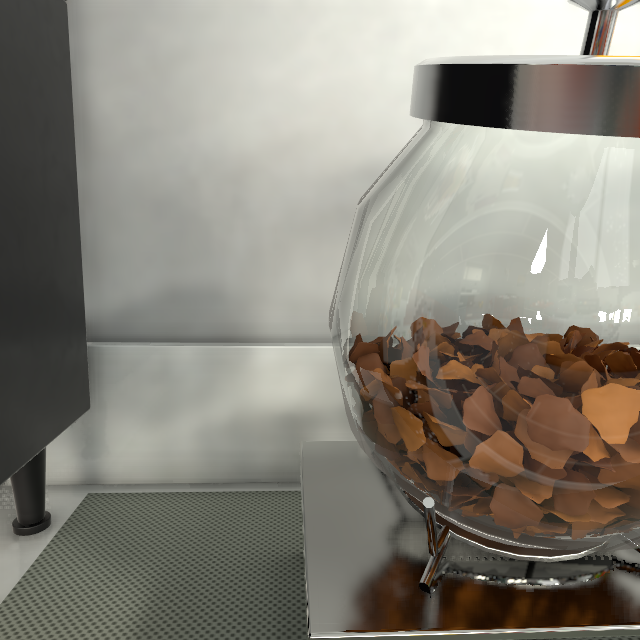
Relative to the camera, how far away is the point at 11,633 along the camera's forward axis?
0.348 metres

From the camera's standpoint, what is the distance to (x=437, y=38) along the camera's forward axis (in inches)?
20.61

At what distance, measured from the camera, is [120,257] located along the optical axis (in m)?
0.541

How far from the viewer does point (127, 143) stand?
52.3 cm

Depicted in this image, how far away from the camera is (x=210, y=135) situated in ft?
1.727

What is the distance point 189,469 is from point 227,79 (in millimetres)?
413

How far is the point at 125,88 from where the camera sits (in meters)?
0.515

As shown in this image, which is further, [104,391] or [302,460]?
[104,391]

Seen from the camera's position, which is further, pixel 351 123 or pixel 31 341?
pixel 351 123

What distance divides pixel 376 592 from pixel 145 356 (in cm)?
36.8

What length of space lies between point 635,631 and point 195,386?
0.424m

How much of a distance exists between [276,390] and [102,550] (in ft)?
0.713

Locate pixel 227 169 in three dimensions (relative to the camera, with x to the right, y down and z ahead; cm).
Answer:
(-9.6, -15.7, 53.3)

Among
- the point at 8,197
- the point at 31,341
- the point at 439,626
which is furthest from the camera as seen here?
the point at 31,341

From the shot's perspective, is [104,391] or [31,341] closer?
[31,341]

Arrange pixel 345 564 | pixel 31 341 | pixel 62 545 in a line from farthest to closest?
pixel 62 545 > pixel 31 341 > pixel 345 564

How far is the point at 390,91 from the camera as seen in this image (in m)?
0.529

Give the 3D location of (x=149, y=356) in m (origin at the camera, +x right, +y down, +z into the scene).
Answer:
(-0.180, 0.038, 0.539)

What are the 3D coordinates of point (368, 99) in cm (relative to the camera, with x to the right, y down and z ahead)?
(5.0, -22.8, 52.9)

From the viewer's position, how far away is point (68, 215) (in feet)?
1.469

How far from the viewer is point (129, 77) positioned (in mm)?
513

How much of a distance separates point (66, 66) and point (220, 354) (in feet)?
0.976

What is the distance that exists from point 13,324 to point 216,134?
0.912ft
